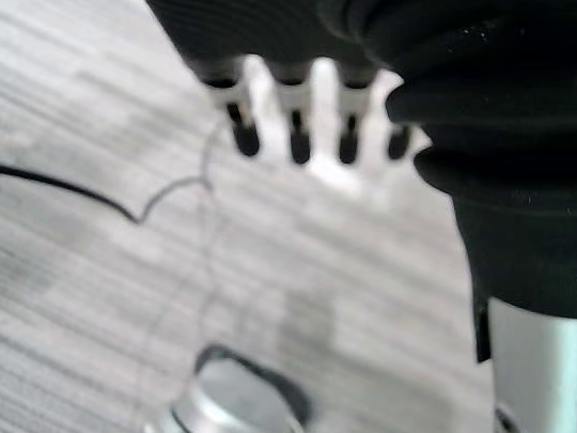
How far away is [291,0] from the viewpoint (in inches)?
3.13

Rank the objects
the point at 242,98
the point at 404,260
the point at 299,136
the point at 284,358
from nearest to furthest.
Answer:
1. the point at 242,98
2. the point at 299,136
3. the point at 284,358
4. the point at 404,260

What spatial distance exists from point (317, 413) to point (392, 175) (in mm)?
455

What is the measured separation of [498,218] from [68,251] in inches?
22.58

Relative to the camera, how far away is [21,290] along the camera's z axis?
0.468 m

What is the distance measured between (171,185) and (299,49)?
1.689 ft

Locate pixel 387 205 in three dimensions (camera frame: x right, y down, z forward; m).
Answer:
(0.196, -0.020, 0.625)

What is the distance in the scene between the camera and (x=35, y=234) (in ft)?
1.653

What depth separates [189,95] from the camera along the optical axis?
26.02 inches

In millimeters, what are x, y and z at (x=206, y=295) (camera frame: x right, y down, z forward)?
(-125, 122, 503)

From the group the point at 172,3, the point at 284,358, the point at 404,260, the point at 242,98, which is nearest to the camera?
the point at 172,3

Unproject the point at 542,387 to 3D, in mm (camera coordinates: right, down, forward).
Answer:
(55, 37, 65)

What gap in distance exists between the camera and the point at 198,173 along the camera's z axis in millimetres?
592

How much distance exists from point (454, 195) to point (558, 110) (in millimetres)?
23

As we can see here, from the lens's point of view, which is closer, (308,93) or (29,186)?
(308,93)

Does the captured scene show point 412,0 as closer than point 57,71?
Yes

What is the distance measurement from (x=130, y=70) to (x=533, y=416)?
0.770 meters

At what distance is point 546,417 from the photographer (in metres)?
0.078

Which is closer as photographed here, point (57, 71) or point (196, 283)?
point (196, 283)

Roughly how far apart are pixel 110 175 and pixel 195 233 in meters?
0.172

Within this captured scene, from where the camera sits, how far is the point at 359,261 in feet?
1.853

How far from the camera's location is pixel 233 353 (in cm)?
47.3

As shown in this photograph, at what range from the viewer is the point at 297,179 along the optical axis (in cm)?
62.2
